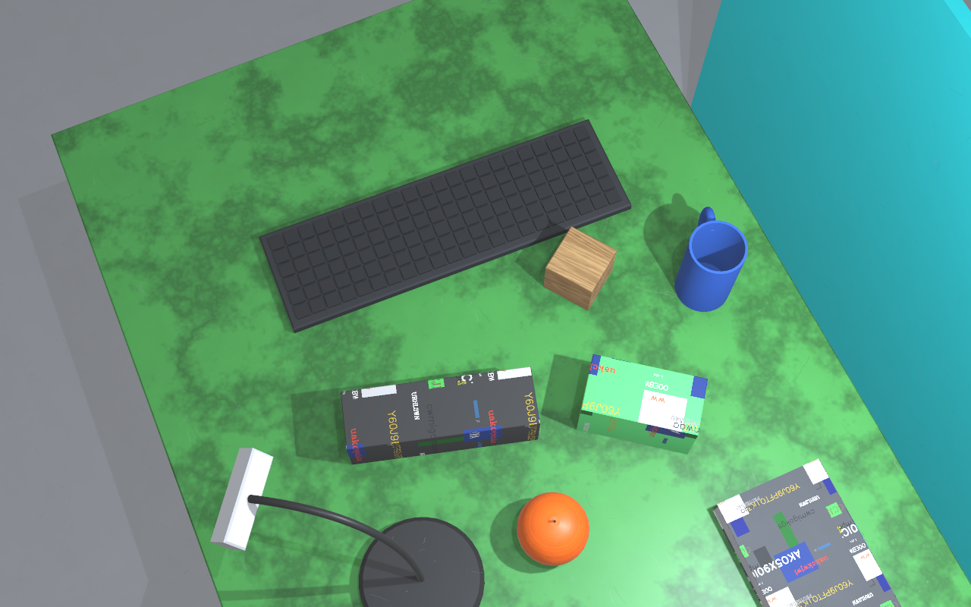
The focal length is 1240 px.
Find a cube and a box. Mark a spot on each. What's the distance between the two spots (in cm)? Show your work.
Cube: pixel (579, 268), depth ≈ 142.8 cm
Box: pixel (440, 415), depth ≈ 135.7 cm
Offset in the image plane ≈ 22.7 cm
Depth offset = 142.8 − 135.7 = 7.1 cm
Straight-line distance = √(offset in the image plane² + depth offset²) = √(22.7² + 7.1²) = 23.8 cm
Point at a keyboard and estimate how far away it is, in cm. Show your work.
Position in the image: (442, 224)
Edges: (277, 284), (609, 161)
Apparent span = √((609 − 277)² + (284 − 161)²) = 354 px
Real span ≈ 43.2 cm
Distance = focal length × real span / apparent span = 1240 × 43.2 / 354 = 151.3 cm
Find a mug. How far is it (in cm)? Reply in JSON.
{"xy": [714, 255], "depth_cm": 146.7}
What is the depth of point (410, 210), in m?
1.504
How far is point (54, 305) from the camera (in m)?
2.256
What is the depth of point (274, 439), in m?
1.414
